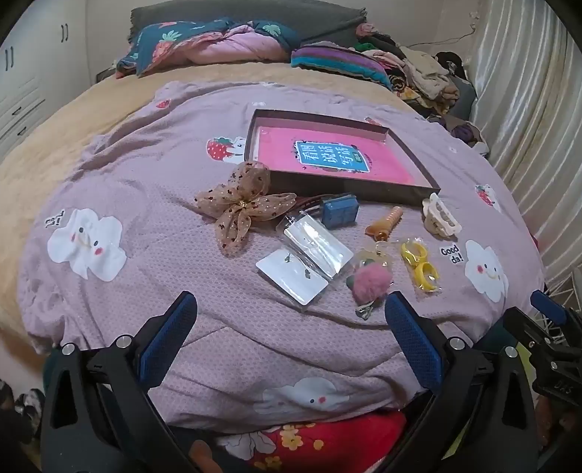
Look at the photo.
### Is the dark shallow box at (401,188) further back in the scene than the bag at (419,264)? Answer yes or no.
yes

### Less than 40 centimetres from the camera: is that where the pink pompom clip at (371,279) is? Answer yes or no.
yes

### What is the distance between the camera and the blue clip at (339,210)? Reply in plain English.
The camera is 26.0 centimetres from the blue clip at (339,210).

### Tell me the distance from the viewpoint to the spot at (277,64). Reply in plain English.
Its depth is about 103.3 centimetres.

### Work out whether the folded duvet at (214,44) or the beige dotted bow at (241,207) is the more distant one. Reply in plain English.
The folded duvet is farther.

